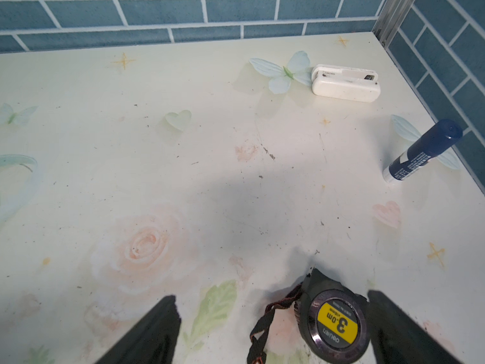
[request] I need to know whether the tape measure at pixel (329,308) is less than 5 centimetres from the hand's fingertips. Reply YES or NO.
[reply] NO.
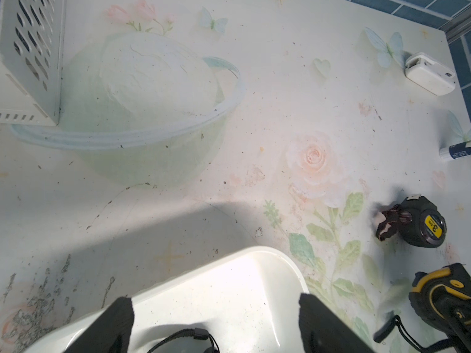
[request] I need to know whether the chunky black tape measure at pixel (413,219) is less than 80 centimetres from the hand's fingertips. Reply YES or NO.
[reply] YES.
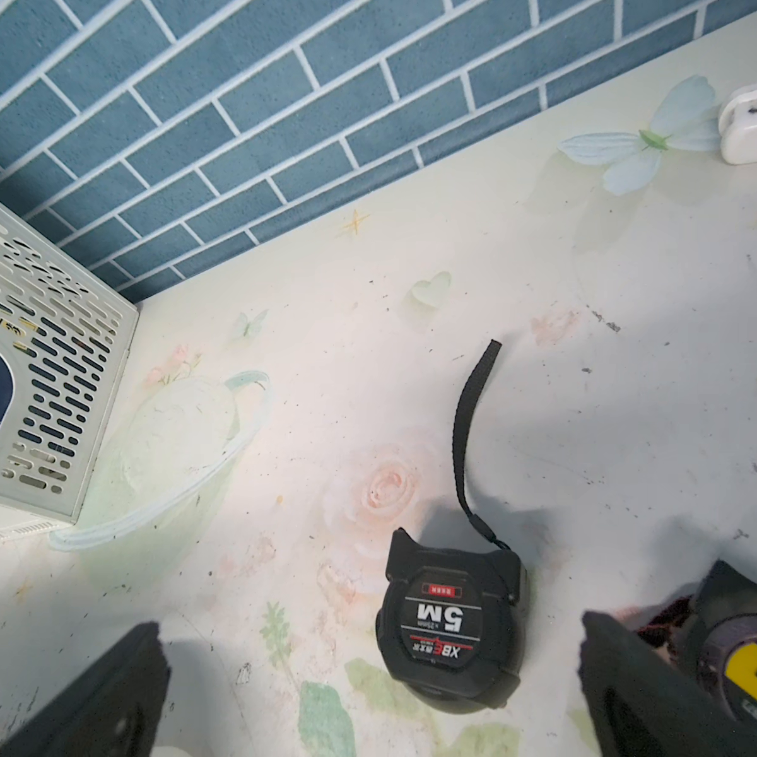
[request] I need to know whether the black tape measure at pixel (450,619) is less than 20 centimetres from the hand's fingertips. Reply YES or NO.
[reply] YES.
